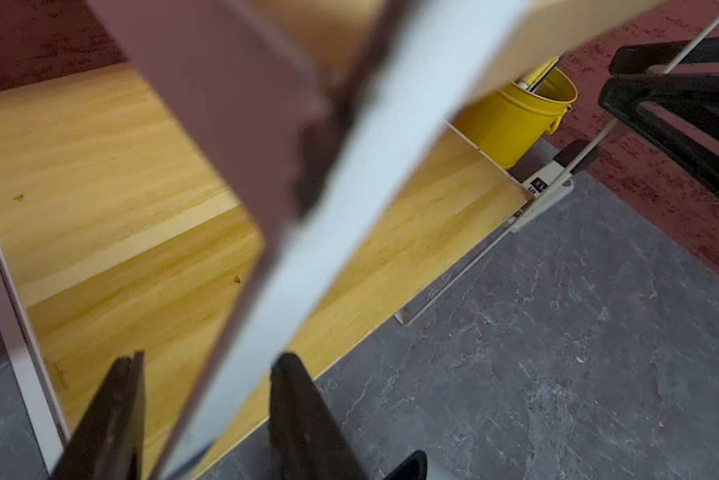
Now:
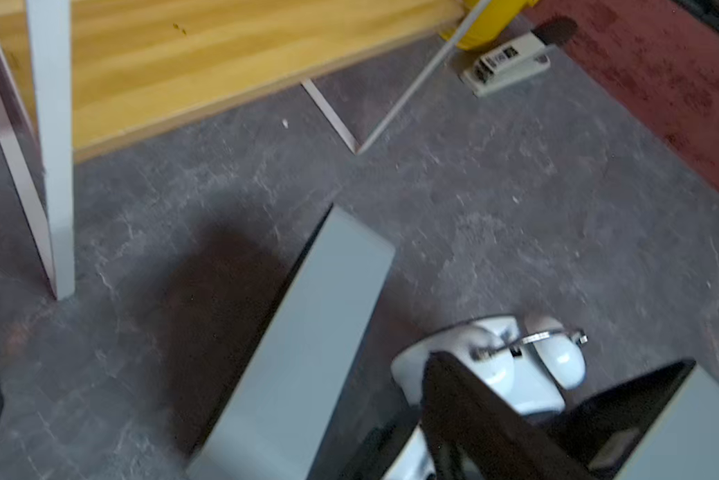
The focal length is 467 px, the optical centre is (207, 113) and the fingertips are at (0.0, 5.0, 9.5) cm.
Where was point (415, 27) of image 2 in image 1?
[483, 232]
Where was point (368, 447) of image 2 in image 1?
out of view
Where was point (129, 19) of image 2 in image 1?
[185, 281]
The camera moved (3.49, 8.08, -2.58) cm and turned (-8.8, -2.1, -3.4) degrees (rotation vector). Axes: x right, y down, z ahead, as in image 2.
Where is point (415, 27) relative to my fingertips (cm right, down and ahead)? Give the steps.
Match in image 1: (483, 232)
Lens distortion: small, but non-square pixels can throw off triangulation
Estimated depth: about 29.2 cm
Right of the camera: about 13.1 cm
Down from the camera: about -5.0 cm
From the fingertips = (right, down, depth) - fingertips = (13.1, -5.0, 29.2) - (0.0, 5.0, 9.5) = (13.1, -10.0, 19.7) cm
Would the fingertips close on that exact spot? no
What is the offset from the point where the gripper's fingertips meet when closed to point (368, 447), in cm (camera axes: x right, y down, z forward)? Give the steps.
Match in image 1: out of view, so can't triangulate
Estimated depth: about 27.0 cm
Right of the camera: about 9.4 cm
Down from the camera: about 18.1 cm
From the fingertips = (right, down, depth) - fingertips = (9.4, 18.1, 27.0) - (0.0, 5.0, 9.5) = (9.4, 13.1, 17.5) cm
Would the fingertips close on that exact spot? no
